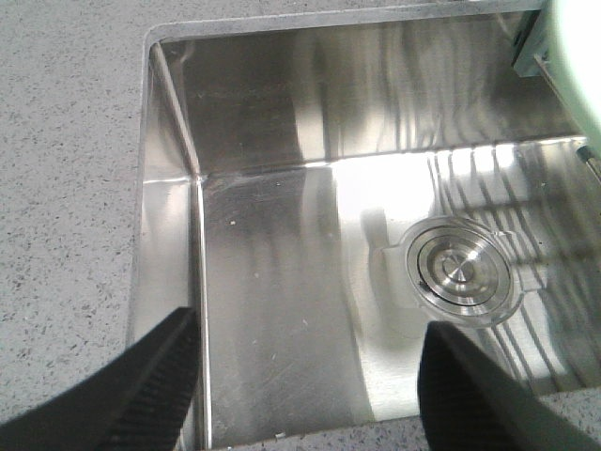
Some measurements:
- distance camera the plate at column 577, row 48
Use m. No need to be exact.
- About 0.19 meters.
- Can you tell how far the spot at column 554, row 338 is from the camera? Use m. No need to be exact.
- About 0.47 meters.
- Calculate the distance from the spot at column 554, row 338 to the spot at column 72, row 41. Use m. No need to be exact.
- About 0.53 meters.
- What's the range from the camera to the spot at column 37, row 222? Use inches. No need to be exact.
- About 11 inches.
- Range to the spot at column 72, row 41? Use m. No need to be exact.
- About 0.38 meters.
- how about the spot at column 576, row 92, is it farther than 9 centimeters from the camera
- Yes.
